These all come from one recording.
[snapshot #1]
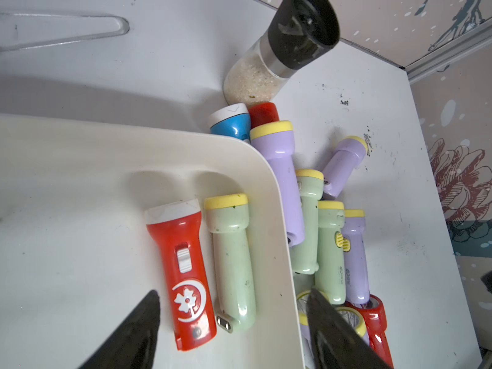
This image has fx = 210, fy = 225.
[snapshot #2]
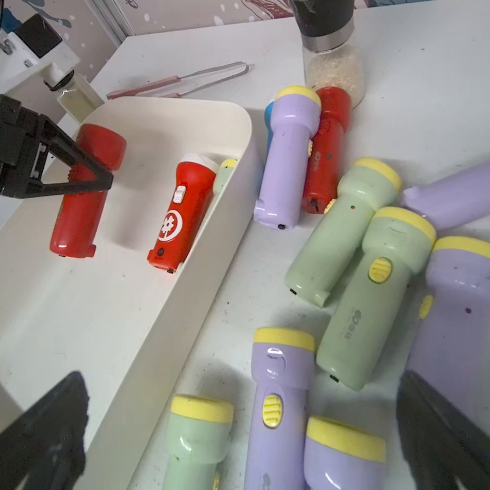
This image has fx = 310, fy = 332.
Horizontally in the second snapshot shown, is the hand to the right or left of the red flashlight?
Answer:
Left.
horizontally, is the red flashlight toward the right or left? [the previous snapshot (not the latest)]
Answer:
Left.
